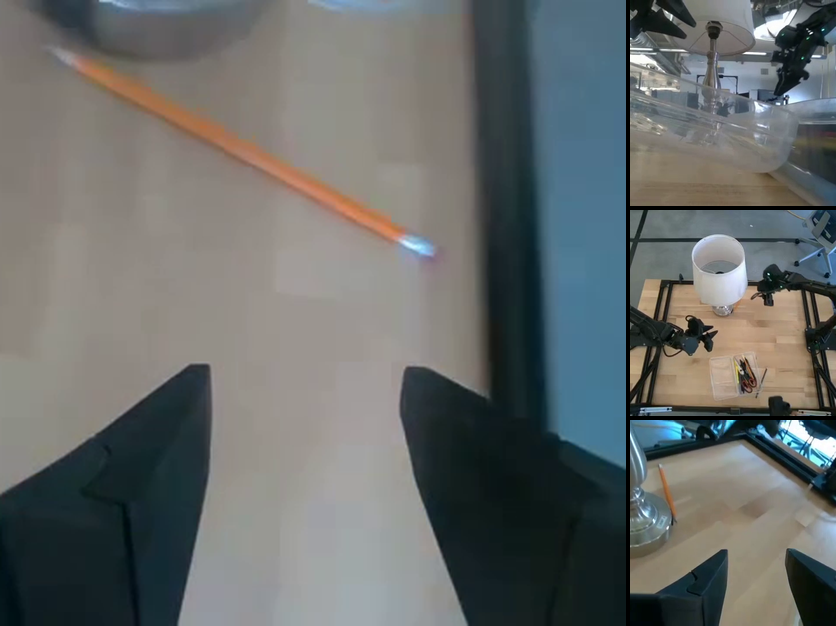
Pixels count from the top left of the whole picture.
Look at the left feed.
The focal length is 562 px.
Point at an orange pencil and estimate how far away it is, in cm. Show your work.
Position in the image: (239, 150)
Endpoints: (48, 45), (433, 252)
Size in pixels = √((433 − 48)² + (252 − 45)²) = 437 px
True size ≈ 19.1 cm
Distance from the camera = focal length × true size ÷ size in pixels = 562 × 19.1 ÷ 437 = 24.6 cm
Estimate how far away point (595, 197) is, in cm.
29.7
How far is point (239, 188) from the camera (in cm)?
24.4
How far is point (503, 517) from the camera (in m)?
0.071
